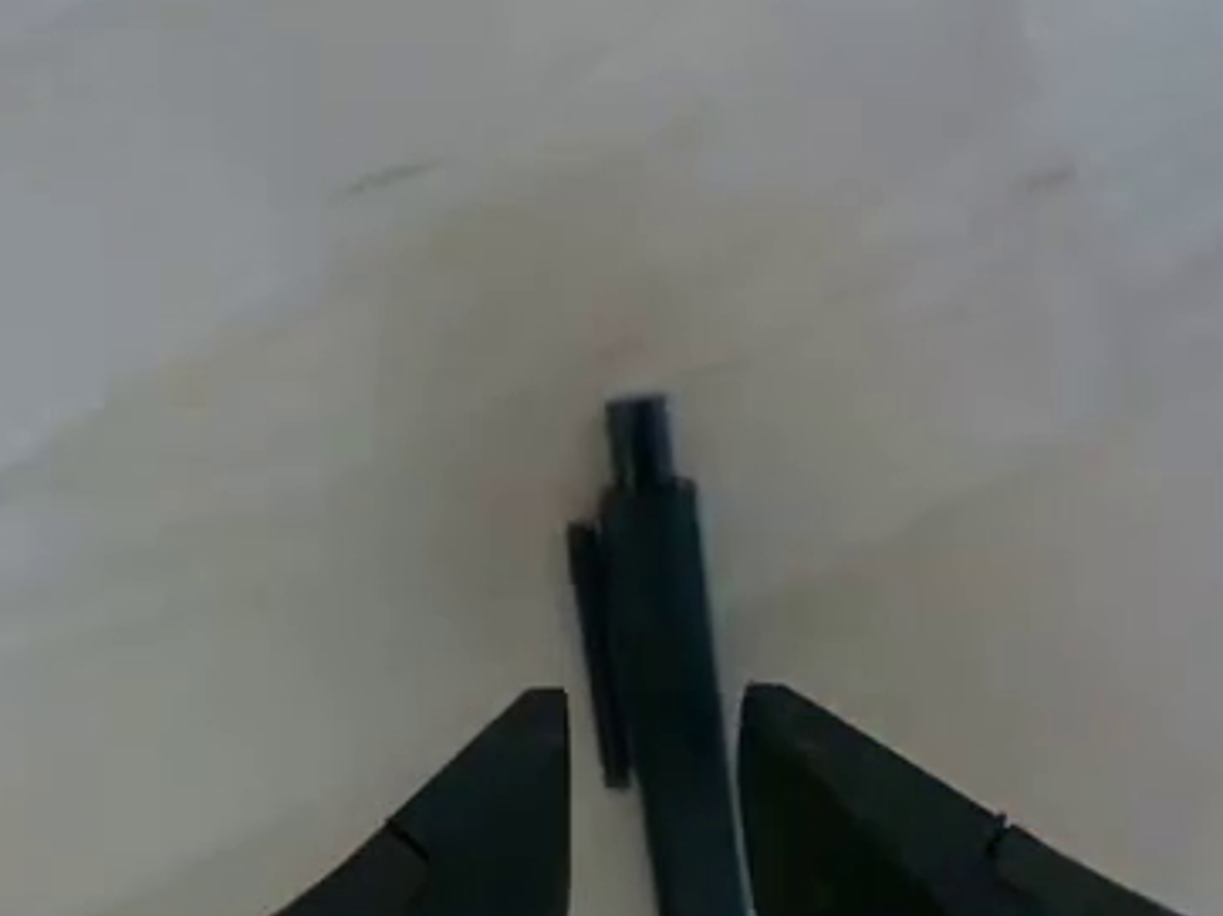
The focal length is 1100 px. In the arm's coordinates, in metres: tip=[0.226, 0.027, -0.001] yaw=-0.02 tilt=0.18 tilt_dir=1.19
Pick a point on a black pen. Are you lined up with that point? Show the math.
Black pen: at (636, 515)
Spot straight below the gripper: (638, 723)
Error right in the image ~ 0.001 m
Error up in the image ~ 0.022 m
Image right, in the arm's axes = (cos(yaw), sin(yaw)) = (cos(-0.02), sin(-0.02)) = (1.000, -0.020)
Image up, in the arm's axes = (-sin(yaw), cos(yaw)) = (0.020, 1.000)
Move = error right * image right + error up * image up = 0.001 * (1.000, -0.020) + 0.022 * (0.020, 1.000) = (0.001, 0.022) m
New position = tip + move = (0.226, 0.027) + (0.001, 0.022) = (0.227, 0.049) m
Length of the move = sqrt(0.001**2 + 0.022**2) = 0.022 m
Lined up (within 0.02 m)? 0.022 >= 0.02, so no
